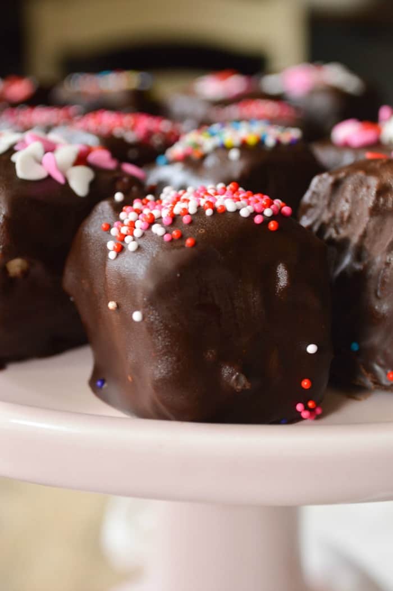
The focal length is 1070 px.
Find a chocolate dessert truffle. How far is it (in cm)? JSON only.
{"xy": [204, 308], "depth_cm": 17.9}
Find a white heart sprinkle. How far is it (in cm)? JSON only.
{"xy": [31, 163], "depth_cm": 20.8}
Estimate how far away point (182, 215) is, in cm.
18.5
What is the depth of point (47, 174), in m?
0.21
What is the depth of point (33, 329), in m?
0.21
